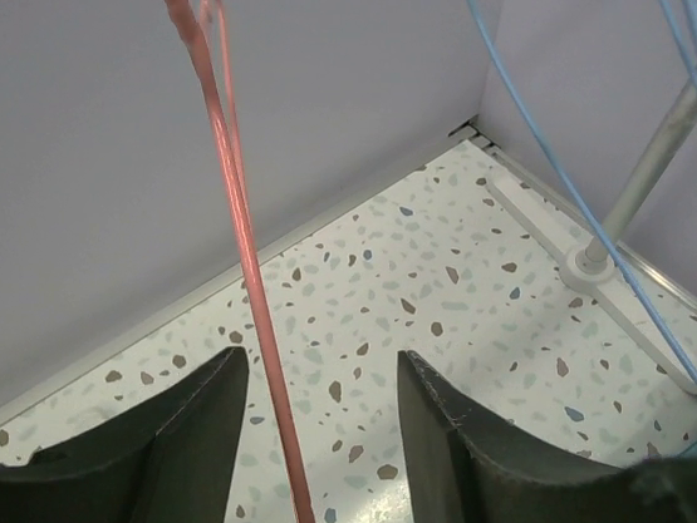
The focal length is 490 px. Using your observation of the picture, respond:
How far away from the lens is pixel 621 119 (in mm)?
593

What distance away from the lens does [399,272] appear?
62.9 centimetres

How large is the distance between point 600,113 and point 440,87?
0.693ft

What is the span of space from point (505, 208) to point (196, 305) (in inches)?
17.04

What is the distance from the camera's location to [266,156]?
0.572m

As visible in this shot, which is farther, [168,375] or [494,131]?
[494,131]

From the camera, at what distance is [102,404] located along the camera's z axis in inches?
21.59

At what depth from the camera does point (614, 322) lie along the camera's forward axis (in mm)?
576

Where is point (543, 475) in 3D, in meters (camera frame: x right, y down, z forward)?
(0.025, 0.027, 0.060)

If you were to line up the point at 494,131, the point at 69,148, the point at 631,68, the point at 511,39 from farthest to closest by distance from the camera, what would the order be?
1. the point at 494,131
2. the point at 511,39
3. the point at 631,68
4. the point at 69,148

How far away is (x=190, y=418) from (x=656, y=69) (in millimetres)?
615

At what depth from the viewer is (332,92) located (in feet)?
1.872

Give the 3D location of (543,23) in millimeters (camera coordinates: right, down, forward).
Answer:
(243, -298, 615)

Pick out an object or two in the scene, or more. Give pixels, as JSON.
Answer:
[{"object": "hanger wire", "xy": [246, 266]}]

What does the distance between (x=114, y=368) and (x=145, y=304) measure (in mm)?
84

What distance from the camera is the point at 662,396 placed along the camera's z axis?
52.5cm

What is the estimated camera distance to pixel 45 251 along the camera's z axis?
1.553ft

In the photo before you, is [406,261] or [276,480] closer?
[276,480]
